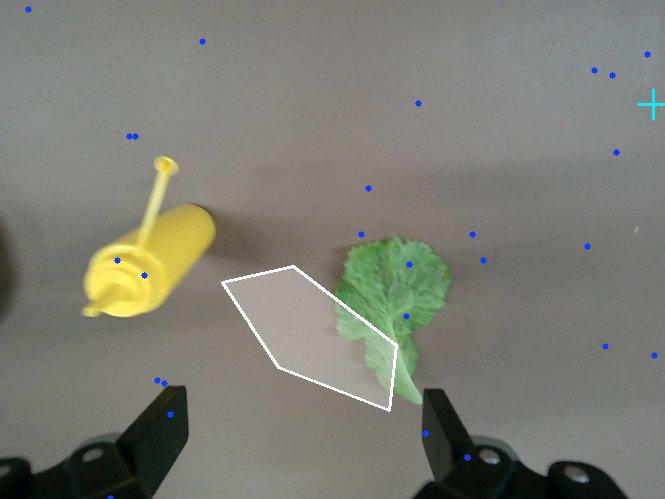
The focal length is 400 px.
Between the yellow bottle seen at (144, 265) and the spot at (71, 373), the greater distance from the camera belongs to the spot at (71, 373).
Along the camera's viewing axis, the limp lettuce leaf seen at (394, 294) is 39.3 cm out.
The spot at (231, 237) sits 38.7 cm from the camera.
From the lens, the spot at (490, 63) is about 35.5 cm away.
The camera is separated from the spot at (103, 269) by 23.7 cm.
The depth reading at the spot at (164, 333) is 41.3 cm.
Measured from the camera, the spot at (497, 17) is 34.4 cm away.
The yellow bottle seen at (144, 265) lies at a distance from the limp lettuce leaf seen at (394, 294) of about 23.2 cm.
